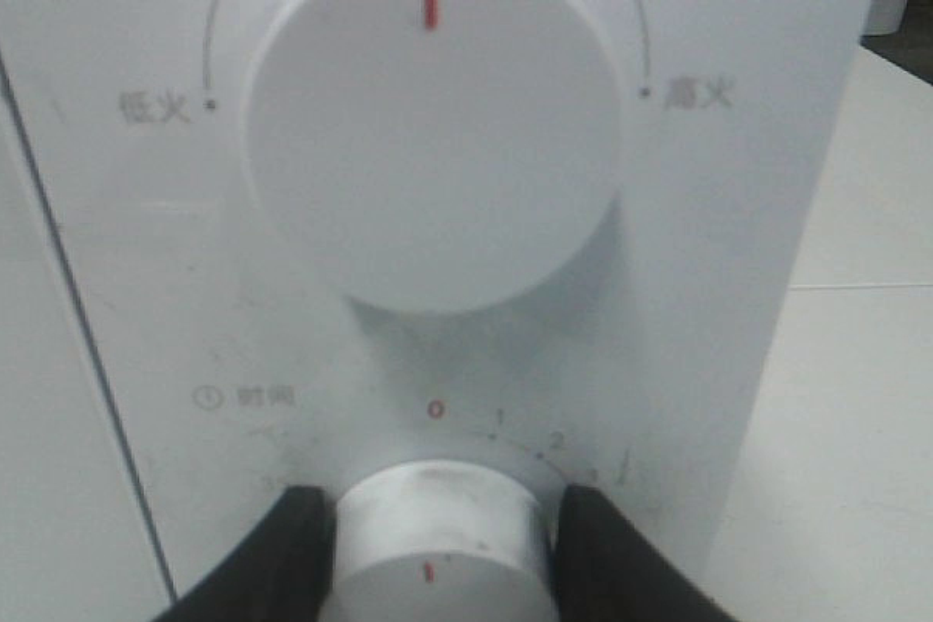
- Distance between end-effector fingertips and the round button at pixel (432, 143)?
- 6.9 cm
